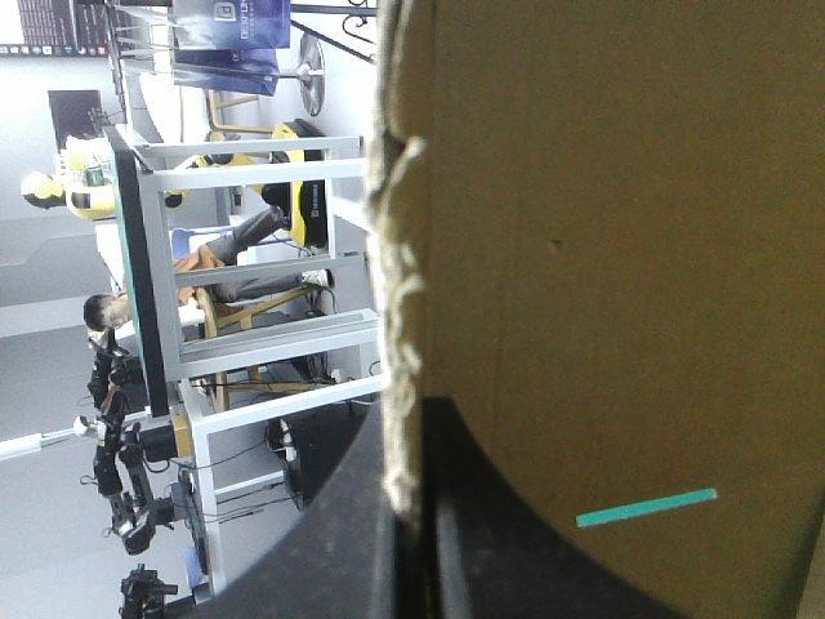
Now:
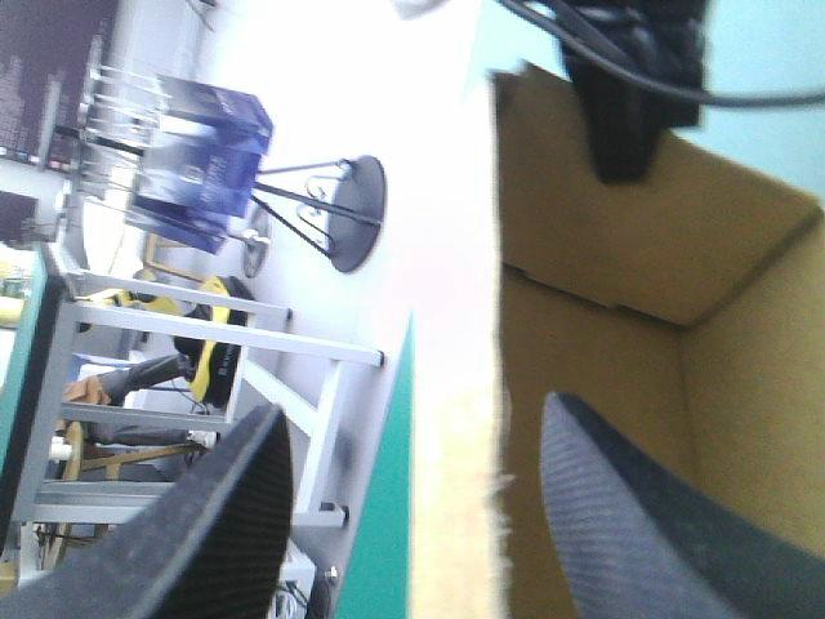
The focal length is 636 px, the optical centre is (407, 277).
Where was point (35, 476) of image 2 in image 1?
[174, 340]
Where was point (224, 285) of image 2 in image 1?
[293, 129]
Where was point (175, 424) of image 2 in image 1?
[288, 270]
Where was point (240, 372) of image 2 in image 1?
[330, 209]
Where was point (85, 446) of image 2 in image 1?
[216, 307]
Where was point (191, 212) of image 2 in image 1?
[235, 55]
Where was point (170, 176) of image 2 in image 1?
[204, 19]
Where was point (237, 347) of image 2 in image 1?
[321, 183]
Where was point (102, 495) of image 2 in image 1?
[242, 343]
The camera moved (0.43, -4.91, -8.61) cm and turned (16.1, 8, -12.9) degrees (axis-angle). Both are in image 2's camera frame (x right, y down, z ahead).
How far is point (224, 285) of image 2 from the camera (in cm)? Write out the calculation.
In image 1: (293, 129)
Lens distortion: small
With the camera's turn undone = (293, 129) rotated by (-16.1, -8, 12.9) degrees = (220, 276)
Shift in y = 276 - 285 = -9 px, too small to triangulate
Depth by eye ≈ 354.5 cm
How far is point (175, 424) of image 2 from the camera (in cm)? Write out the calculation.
In image 1: (288, 270)
Lens distortion: small
With the camera's turn undone = (288, 270) rotated by (-16.1, -8, 12.9) degrees = (172, 415)
Shift in y = 415 - 424 = -9 px, too small to triangulate
Depth by eye ≈ 315.2 cm
